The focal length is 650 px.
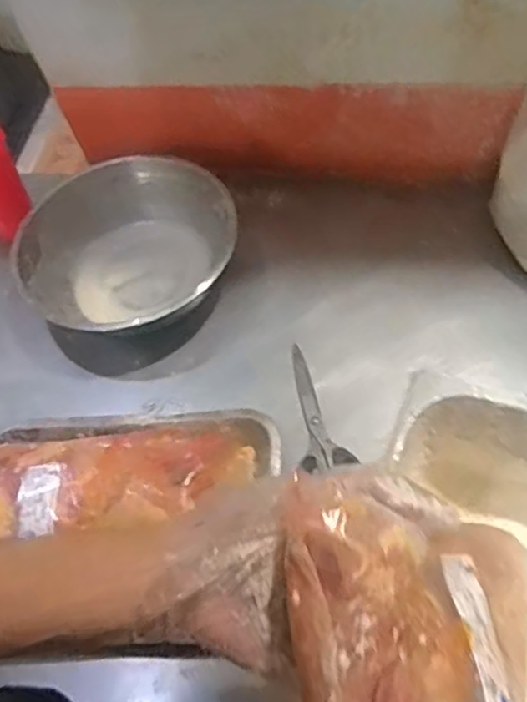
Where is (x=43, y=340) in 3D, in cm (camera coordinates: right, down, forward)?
(-25.0, -1.4, 75.3)

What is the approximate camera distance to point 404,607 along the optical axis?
0.303 metres

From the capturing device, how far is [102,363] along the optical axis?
0.746 metres

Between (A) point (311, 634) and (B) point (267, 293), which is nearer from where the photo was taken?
(A) point (311, 634)

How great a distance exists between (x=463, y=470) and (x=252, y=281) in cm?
32.2

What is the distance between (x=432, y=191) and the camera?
2.662 feet

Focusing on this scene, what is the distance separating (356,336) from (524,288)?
208 mm

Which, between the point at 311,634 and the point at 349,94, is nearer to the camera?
the point at 311,634

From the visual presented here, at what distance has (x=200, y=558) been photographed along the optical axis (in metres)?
0.336

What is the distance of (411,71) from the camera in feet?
2.285

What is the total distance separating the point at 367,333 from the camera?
2.402ft

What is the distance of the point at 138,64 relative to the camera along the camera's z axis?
958mm

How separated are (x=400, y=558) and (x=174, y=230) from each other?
592 millimetres

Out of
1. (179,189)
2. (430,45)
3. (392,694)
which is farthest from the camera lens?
(179,189)

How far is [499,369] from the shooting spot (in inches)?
26.98

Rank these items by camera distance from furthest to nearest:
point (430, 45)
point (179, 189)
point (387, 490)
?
point (179, 189)
point (430, 45)
point (387, 490)

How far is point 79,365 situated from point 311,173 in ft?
1.236

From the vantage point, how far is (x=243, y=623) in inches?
13.34

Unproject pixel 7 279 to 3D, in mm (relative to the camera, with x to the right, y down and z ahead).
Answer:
(-304, -87, 786)

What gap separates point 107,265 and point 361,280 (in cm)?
31.3

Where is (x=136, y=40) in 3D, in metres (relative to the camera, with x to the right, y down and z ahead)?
(-0.181, -0.444, 0.909)

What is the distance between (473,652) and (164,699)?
337 millimetres

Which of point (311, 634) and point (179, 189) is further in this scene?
point (179, 189)
